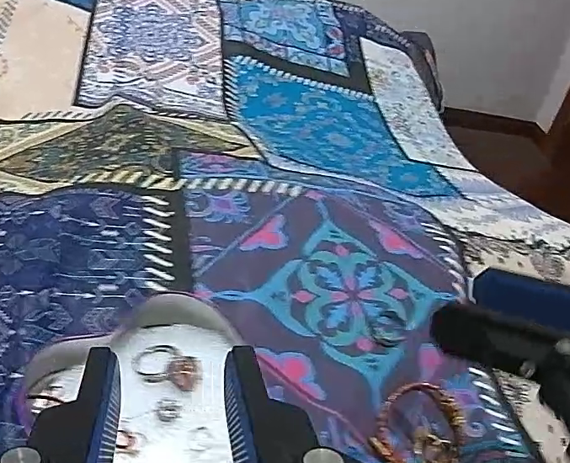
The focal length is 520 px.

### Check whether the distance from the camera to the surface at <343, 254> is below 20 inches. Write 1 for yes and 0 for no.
1

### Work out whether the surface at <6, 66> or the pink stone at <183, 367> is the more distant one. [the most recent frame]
The surface at <6, 66> is further away.

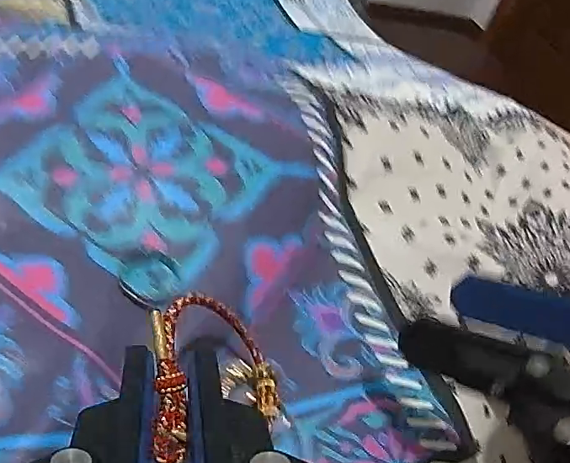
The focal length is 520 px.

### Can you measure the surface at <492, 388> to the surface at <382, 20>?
78.5 inches or so.

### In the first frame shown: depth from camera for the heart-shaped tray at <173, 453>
The depth is 7.3 inches.

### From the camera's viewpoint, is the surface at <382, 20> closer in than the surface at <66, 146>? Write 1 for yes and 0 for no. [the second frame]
0

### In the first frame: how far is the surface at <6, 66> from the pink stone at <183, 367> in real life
Somewhere around 16.7 inches.

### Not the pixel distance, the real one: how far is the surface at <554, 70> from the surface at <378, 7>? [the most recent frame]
My estimate is 28.5 inches.

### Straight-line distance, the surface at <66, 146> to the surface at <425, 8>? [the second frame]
I'd say 82.3 inches.

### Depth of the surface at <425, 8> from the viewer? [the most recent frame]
Maybe 77.1 inches.

